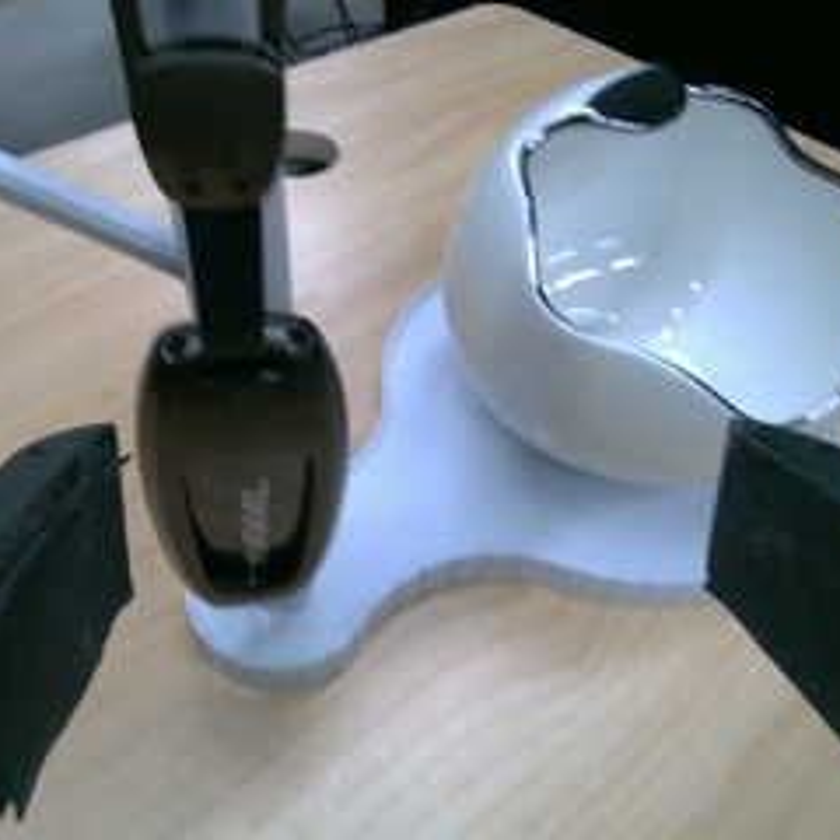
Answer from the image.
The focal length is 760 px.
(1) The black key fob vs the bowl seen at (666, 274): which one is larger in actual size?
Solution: the bowl
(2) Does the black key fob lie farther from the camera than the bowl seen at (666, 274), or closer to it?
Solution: closer
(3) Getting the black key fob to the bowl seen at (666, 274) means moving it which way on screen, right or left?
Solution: right
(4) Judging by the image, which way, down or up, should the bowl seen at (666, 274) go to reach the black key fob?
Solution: down
